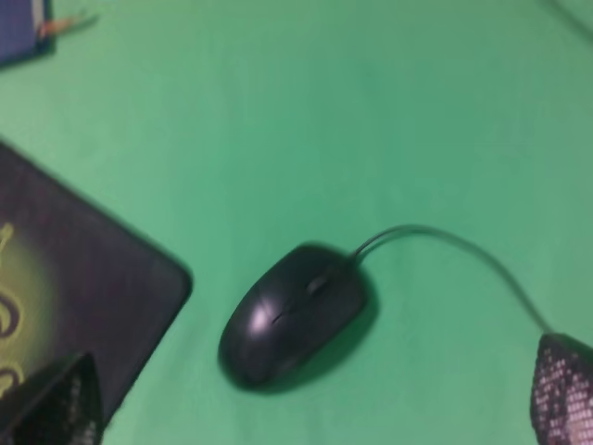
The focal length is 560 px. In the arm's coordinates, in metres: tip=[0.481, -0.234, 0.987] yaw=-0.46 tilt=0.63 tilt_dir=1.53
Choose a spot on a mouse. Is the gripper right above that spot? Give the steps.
Mouse: at (292, 310)
Going straight down, the gripper lands at: (412, 338)
Error right in the image ~ -0.070 m
Error up in the image ~ 0.018 m
Image right, in the arm's axes = (cos(yaw), sin(yaw)) = (cos(-0.46), sin(-0.46)) = (0.896, -0.444)
Image up, in the arm's axes = (-sin(yaw), cos(yaw)) = (0.444, 0.896)
Move = error right * image right + error up * image up = -0.070 * (0.896, -0.444) + 0.018 * (0.444, 0.896) = (-0.055, 0.047) m
Target = tip + move = (0.481, -0.234) + (-0.055, 0.047) = (0.426, -0.187) m
Distance to move = sqrt((-0.055)**2 + 0.047**2) = 0.072 m
Lined up (within 0.02 m)? 0.072 >= 0.02, so no
